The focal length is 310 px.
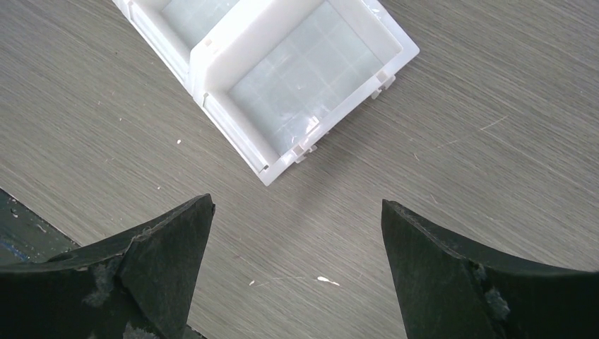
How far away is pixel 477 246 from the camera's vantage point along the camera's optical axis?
0.291 ft

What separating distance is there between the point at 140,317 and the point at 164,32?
0.300 metres

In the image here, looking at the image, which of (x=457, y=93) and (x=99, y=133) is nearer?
(x=457, y=93)

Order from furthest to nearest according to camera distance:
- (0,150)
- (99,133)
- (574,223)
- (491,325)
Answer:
(0,150) → (99,133) → (574,223) → (491,325)

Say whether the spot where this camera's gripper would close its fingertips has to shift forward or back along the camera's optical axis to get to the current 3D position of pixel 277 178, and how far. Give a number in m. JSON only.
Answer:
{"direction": "forward", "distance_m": 0.193}

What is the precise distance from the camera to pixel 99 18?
1.177 feet

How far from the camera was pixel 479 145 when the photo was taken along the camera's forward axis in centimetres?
30.7

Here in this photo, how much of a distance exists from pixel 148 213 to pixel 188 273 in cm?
28.8

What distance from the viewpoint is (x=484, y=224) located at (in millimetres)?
313

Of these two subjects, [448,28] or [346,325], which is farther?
[346,325]

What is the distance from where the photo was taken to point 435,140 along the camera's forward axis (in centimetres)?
31.3

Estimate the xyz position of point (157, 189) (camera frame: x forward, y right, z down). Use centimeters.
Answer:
(36.7, -17.3, 2.3)

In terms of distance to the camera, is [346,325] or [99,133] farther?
[99,133]

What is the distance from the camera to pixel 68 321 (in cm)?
6.1

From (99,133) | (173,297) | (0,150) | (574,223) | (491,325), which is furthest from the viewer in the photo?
(0,150)

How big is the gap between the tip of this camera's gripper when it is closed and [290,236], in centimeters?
20.5

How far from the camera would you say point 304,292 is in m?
0.350

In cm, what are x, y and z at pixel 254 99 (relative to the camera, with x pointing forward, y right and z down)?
(33.5, -5.1, -7.8)

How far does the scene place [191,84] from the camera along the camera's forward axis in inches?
11.76

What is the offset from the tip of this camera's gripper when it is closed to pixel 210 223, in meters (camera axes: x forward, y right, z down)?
(0.006, -0.043, 0.010)

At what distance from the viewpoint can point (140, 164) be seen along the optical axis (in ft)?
1.205

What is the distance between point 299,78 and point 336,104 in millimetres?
48

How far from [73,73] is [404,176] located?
41.0 centimetres

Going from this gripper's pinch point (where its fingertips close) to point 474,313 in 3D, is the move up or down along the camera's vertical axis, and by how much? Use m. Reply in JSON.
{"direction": "down", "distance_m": 0.017}

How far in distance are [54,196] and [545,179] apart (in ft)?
1.872

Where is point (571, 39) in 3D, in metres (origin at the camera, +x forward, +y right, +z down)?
(0.287, 0.256, -0.124)

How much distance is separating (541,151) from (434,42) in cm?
15.1
